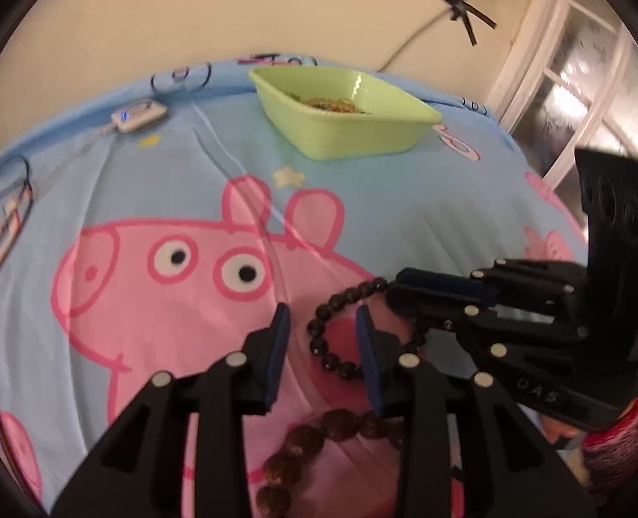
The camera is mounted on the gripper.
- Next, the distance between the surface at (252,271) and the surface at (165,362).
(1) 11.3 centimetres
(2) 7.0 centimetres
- 2
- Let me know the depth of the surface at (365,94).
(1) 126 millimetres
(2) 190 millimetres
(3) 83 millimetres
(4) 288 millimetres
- 4
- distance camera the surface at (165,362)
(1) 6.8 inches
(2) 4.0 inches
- 2
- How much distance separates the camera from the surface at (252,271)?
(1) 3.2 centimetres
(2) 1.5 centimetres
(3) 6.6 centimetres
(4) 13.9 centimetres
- 4
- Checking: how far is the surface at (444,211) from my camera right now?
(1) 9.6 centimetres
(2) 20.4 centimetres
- 2
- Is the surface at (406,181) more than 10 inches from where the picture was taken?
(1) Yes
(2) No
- 2
